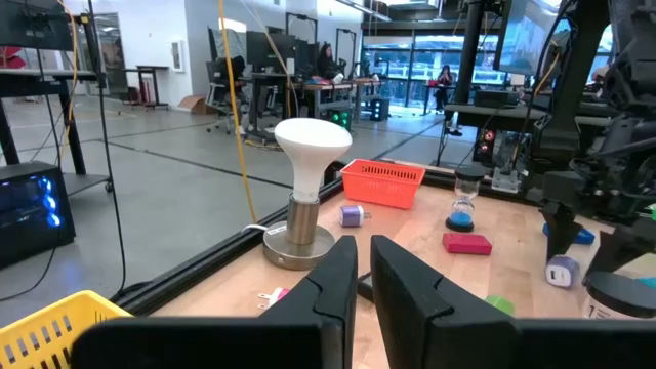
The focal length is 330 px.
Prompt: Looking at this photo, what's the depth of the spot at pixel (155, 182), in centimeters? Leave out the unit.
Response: 285.1

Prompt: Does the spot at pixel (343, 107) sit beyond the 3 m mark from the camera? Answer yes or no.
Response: yes

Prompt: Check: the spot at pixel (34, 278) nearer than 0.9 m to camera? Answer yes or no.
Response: no

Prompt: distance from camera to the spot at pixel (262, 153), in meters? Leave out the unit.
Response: 3.941

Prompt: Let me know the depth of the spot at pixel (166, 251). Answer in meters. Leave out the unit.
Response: 1.855

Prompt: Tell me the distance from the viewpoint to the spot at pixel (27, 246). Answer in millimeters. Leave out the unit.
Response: 1830

